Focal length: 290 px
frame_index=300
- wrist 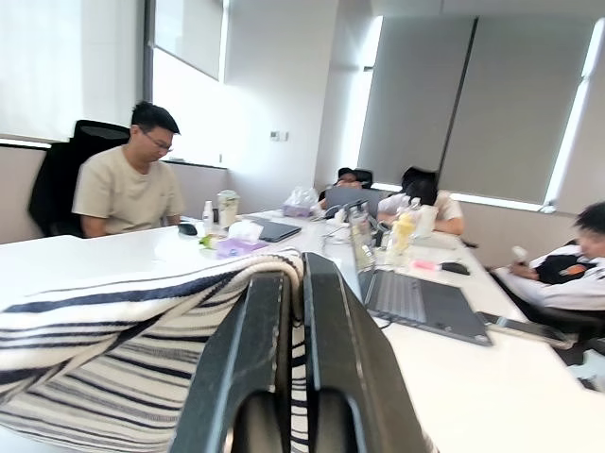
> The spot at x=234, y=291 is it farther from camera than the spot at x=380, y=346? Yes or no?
yes
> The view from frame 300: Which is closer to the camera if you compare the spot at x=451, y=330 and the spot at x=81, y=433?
the spot at x=81, y=433
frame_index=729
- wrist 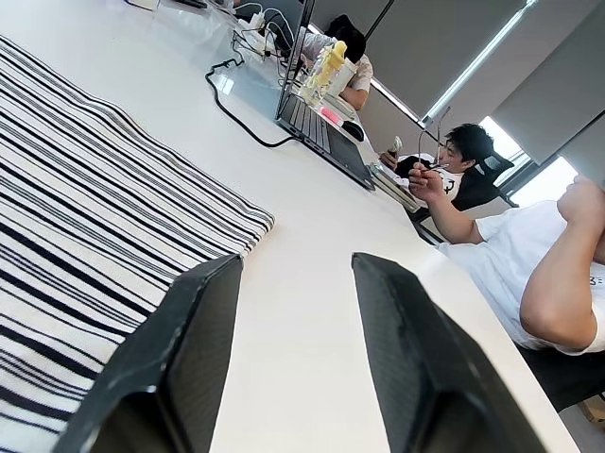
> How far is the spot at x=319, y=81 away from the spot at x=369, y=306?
31.6 inches
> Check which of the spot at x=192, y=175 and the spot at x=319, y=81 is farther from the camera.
the spot at x=319, y=81
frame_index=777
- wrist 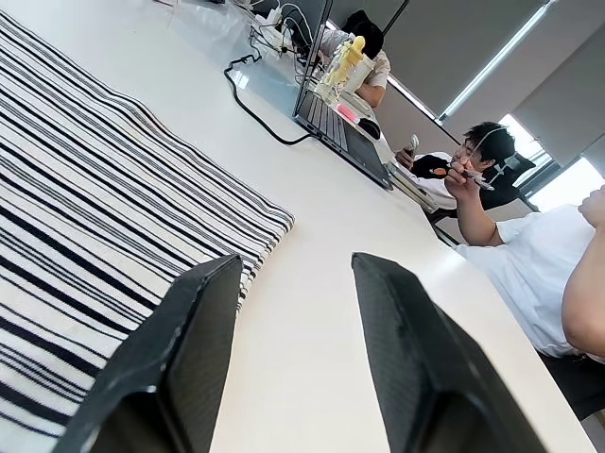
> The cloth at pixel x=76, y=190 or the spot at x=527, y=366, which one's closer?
the cloth at pixel x=76, y=190
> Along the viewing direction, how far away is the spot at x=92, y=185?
6.8 inches
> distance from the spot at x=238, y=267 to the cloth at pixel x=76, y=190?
5.1 inches
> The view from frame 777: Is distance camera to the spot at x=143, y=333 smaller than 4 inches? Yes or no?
yes
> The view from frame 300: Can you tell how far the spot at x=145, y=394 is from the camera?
4.5 inches
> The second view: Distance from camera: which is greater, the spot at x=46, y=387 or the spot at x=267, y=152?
the spot at x=267, y=152
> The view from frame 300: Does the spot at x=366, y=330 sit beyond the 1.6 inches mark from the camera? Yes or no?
yes
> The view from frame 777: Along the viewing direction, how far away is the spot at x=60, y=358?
4.3 inches
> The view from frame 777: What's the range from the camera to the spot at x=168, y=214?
7.7 inches
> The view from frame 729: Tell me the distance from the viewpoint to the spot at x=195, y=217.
8.6 inches
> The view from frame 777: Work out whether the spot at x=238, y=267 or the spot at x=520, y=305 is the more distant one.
the spot at x=520, y=305
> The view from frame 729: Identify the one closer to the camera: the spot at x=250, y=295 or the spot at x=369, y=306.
the spot at x=369, y=306
